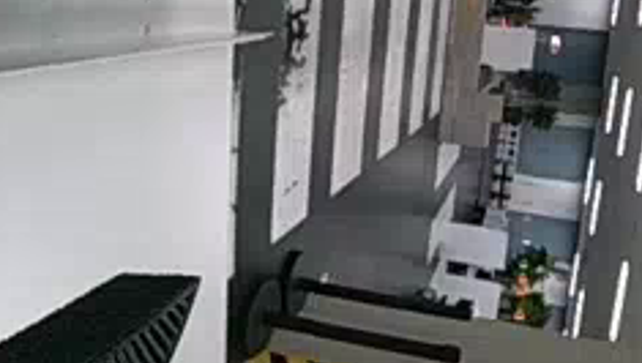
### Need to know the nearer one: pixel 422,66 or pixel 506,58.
pixel 422,66

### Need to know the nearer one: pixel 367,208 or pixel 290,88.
pixel 290,88

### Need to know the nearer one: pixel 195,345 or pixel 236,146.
pixel 195,345

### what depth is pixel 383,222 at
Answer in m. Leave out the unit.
4.76

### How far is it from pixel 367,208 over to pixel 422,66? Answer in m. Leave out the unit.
1.65

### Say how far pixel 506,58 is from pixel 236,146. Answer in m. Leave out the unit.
7.05

